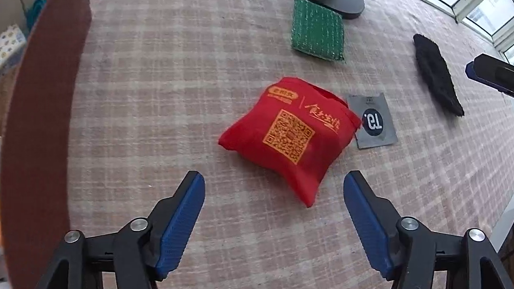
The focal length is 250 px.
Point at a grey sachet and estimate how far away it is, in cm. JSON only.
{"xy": [374, 121], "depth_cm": 31.7}
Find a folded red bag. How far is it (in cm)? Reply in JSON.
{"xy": [289, 133], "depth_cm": 21.2}
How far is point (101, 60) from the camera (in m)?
0.221
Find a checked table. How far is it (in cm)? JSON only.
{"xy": [198, 34], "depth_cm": 28.2}
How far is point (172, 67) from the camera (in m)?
0.250
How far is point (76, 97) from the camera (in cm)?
19.3
